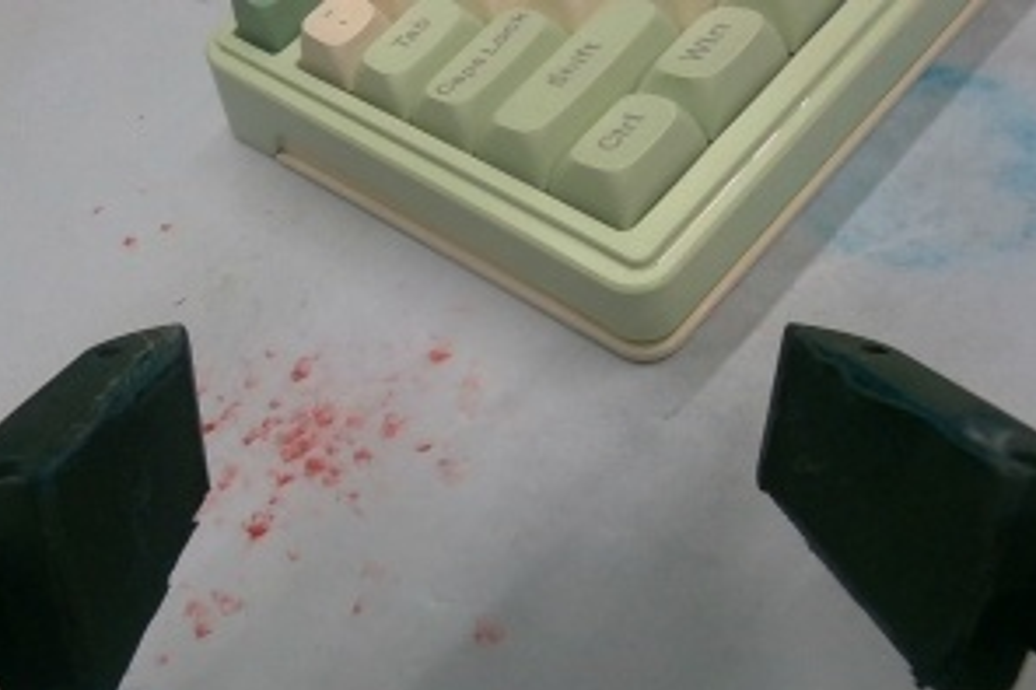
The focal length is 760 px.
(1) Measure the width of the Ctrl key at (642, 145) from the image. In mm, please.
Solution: 23
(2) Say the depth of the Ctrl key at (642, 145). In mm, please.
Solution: 126
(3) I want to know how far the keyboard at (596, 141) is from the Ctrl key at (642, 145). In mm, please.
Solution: 8
